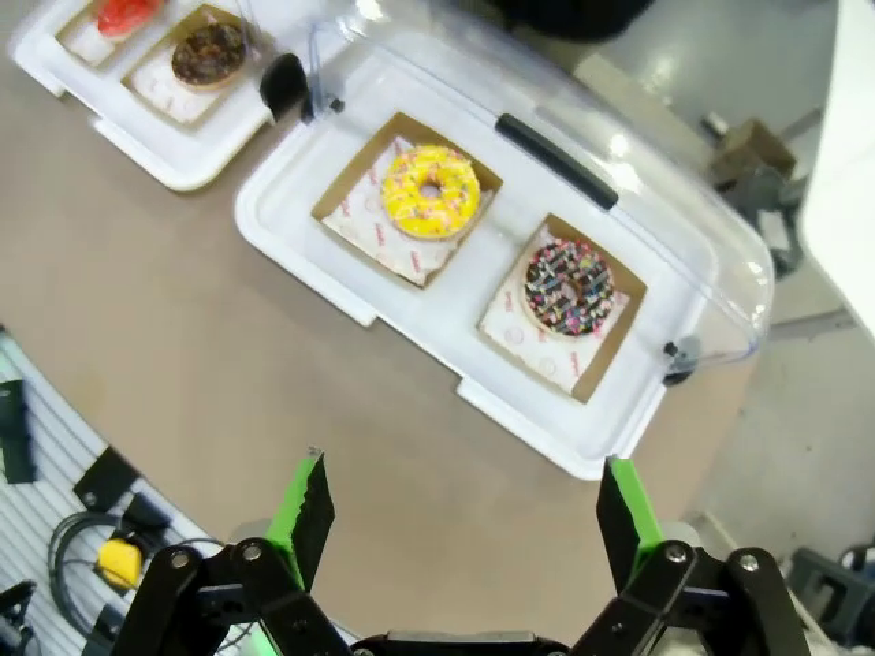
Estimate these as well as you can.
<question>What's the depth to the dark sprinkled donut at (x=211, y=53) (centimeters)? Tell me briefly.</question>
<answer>The depth is 44.7 centimeters.</answer>
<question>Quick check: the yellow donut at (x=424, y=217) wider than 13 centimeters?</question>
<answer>nope</answer>
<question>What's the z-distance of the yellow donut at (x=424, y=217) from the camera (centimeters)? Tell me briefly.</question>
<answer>Around 45.0 centimeters.</answer>
